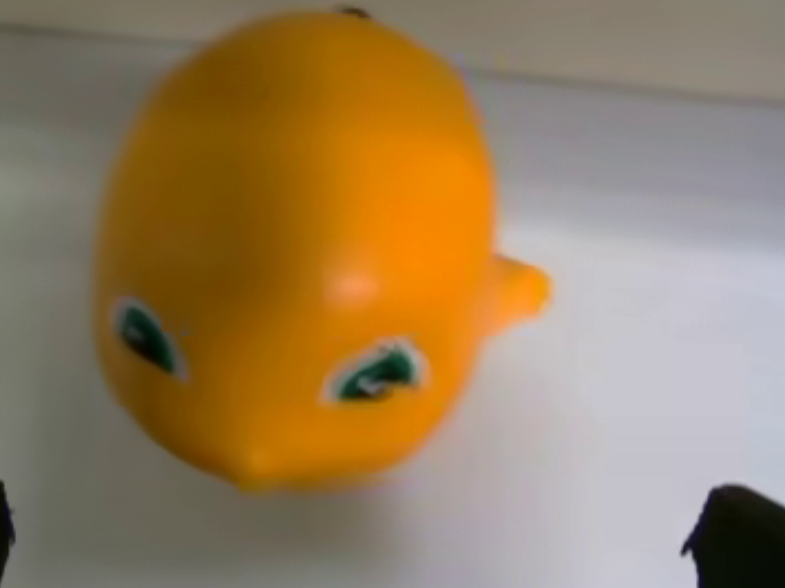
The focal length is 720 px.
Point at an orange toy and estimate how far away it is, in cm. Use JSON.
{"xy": [301, 244], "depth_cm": 7.9}
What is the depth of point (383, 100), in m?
0.086
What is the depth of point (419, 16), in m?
0.237
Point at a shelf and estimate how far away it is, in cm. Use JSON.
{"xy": [766, 354], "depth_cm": 21.2}
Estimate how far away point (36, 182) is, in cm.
23.9
